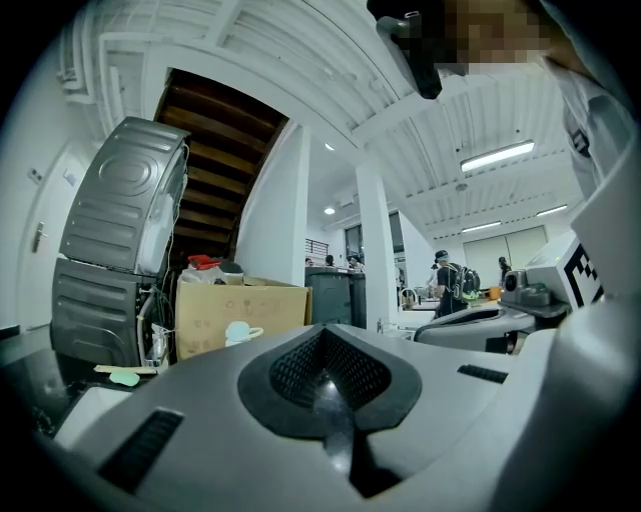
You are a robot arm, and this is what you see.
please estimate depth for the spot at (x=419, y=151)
1672 millimetres
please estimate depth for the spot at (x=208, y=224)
1731 millimetres
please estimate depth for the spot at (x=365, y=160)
1662 millimetres
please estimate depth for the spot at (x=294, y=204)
1032 millimetres
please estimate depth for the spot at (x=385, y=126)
1240 millimetres
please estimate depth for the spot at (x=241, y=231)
2193 millimetres
